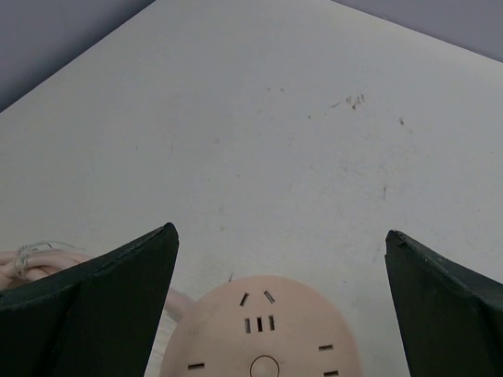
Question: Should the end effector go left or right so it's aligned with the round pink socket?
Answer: left

